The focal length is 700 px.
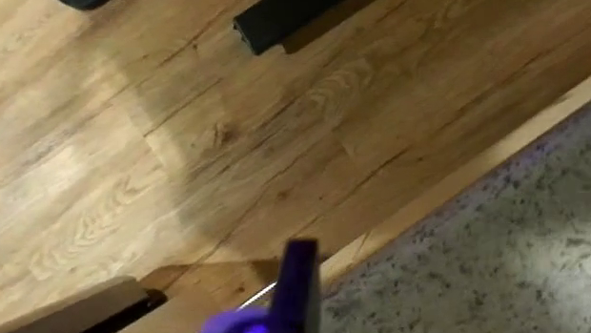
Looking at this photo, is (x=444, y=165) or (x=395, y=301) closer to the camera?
(x=395, y=301)

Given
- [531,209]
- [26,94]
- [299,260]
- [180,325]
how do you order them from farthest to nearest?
1. [26,94]
2. [180,325]
3. [531,209]
4. [299,260]

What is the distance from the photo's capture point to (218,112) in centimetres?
127.7

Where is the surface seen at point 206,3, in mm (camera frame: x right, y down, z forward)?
(-154, -288, 1272)

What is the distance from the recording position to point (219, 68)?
4.181ft

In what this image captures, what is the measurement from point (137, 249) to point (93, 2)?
2.802 feet

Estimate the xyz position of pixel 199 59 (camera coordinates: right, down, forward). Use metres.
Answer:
(-0.167, -0.189, 1.277)

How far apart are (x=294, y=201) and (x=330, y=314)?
926 millimetres

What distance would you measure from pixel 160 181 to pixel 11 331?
1.584ft

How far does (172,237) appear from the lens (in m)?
1.294

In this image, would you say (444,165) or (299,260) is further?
(444,165)

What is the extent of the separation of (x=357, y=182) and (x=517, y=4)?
0.428 m

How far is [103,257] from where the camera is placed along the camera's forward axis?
1.310 m

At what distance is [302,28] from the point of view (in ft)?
3.932

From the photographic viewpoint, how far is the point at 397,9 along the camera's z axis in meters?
1.246

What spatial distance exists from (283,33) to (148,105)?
0.937 feet

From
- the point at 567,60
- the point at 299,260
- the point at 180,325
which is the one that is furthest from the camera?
the point at 567,60

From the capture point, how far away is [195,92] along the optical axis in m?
1.280

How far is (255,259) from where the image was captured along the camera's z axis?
4.204 feet

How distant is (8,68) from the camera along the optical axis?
1323mm

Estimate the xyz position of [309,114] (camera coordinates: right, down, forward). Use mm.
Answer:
(27, -92, 1263)

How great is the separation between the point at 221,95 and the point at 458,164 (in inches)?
17.46

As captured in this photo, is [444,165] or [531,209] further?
[444,165]
